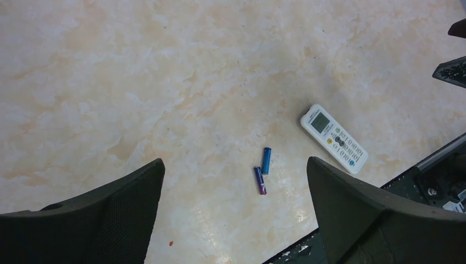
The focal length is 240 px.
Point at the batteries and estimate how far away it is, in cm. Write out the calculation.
Pixel: (266, 160)
Edge pixels: (264, 174), (268, 147)
Apparent size = sqrt((268 - 264)**2 + (174 - 147)**2) = 27 px
Real size ~ 4.3 cm
Distance = focal length * real size / apparent size = 240 * 4.3 / 27 = 38.2 cm
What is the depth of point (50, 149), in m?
0.318
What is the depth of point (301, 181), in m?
0.390
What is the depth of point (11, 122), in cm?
31.3
